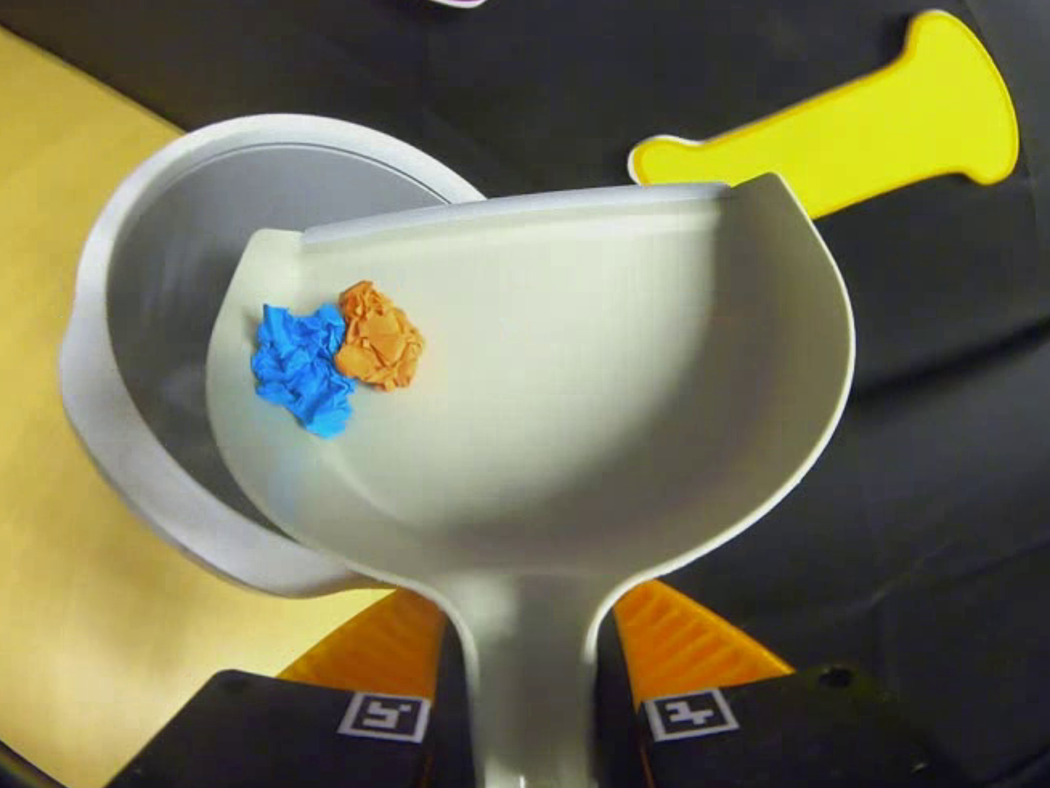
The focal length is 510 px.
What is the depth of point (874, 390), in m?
0.51
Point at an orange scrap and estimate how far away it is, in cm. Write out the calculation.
Pixel: (379, 337)
Opposite edges: (345, 334), (424, 339)
Size in pixels = √((424 − 345)² + (339 − 334)²) = 79 px
Actual size ≈ 2.9 cm
Depth = focal length × actual size ÷ size in pixels = 510 × 2.9 ÷ 79 = 18.7 cm
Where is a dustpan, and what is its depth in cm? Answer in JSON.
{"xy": [590, 395], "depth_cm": 16.9}
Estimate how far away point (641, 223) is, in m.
0.18
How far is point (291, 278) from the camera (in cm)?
18.9
